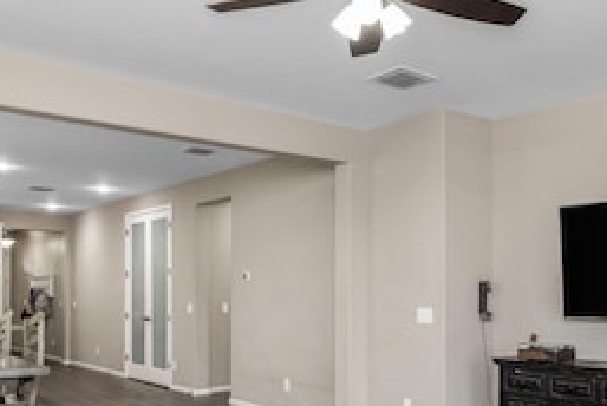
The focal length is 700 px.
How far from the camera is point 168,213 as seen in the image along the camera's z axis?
32.6ft

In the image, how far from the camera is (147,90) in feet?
17.4

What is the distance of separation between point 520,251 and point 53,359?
1041 centimetres

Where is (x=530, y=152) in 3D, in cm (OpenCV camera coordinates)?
(185, -40, 559)

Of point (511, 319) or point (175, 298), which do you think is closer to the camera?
point (511, 319)

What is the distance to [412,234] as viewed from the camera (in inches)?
231

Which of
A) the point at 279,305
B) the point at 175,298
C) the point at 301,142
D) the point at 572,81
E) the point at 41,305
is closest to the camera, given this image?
the point at 572,81

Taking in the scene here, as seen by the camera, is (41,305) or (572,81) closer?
(572,81)

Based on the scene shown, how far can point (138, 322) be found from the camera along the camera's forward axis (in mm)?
10539

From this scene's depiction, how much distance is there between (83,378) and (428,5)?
9.22 meters

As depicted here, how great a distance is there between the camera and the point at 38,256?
14239 mm

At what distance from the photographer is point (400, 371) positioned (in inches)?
230

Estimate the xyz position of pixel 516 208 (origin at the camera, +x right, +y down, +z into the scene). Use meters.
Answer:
(1.76, 0.05, 5.65)

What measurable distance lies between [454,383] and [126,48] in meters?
3.33

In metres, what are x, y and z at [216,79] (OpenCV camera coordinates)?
(-0.55, -0.81, 5.17)

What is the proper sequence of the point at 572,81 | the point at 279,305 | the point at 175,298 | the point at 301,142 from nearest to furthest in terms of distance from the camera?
1. the point at 572,81
2. the point at 301,142
3. the point at 279,305
4. the point at 175,298

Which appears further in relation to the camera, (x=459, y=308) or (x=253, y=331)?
(x=253, y=331)

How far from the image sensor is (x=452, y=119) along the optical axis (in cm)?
573

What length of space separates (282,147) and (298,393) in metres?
2.72

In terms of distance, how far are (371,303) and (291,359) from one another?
153cm

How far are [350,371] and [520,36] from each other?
334 centimetres

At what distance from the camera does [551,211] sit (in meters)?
5.34

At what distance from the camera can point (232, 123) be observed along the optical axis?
5704 millimetres
